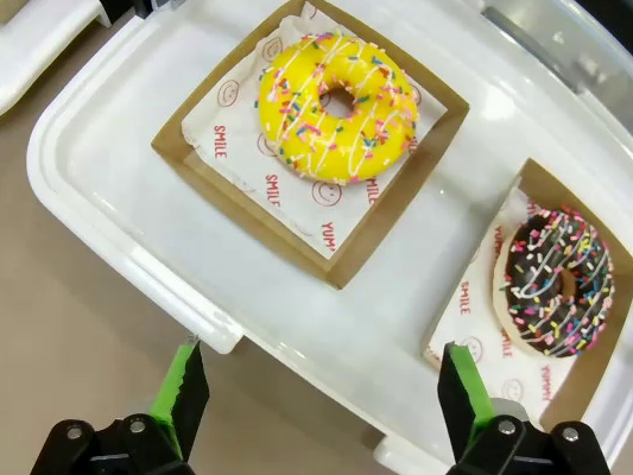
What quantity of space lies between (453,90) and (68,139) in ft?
0.776

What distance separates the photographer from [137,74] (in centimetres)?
23.7

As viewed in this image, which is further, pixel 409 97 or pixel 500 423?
pixel 409 97

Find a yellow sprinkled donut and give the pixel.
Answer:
(336, 106)

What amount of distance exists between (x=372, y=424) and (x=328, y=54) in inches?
8.76

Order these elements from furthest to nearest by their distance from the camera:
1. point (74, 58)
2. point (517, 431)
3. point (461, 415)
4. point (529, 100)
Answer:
point (529, 100) > point (74, 58) > point (461, 415) > point (517, 431)

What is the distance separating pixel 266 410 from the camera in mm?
238

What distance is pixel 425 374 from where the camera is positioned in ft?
0.800

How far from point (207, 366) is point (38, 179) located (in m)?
0.147

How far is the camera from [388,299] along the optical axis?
248 millimetres

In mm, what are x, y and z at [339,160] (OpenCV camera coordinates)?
(12, -41, 228)

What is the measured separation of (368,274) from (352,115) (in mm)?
92

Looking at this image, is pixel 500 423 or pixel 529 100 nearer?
pixel 500 423

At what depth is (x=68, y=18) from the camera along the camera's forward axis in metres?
0.233

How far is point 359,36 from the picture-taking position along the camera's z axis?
25.2cm

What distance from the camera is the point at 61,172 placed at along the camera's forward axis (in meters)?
0.218

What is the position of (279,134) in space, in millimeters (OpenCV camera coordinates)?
(-20, -55, 227)

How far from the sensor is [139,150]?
0.772ft
